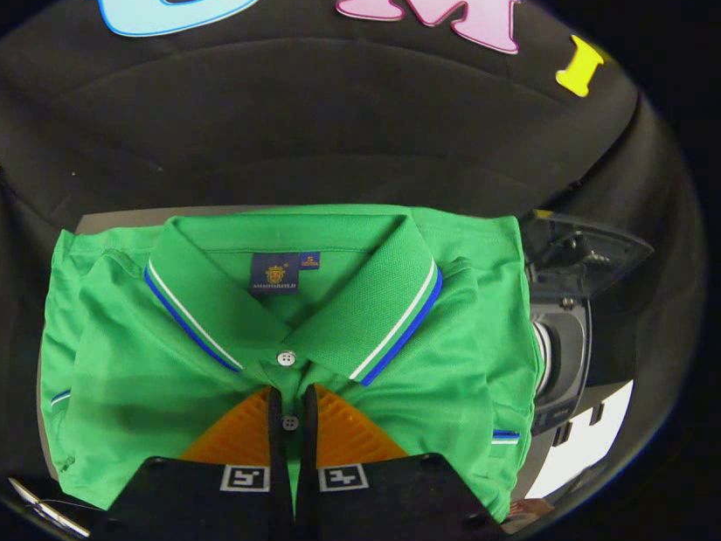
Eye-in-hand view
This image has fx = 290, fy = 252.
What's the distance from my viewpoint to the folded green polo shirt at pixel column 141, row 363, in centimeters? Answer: about 12.5 cm
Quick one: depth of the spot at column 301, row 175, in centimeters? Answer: about 70.1 cm
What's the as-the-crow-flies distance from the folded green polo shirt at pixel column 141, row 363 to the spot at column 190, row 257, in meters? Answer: about 0.084 m
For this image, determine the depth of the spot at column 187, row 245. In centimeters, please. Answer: about 15.8 cm
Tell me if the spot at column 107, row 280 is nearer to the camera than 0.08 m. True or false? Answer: false
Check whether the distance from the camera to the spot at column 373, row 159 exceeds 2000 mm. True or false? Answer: false
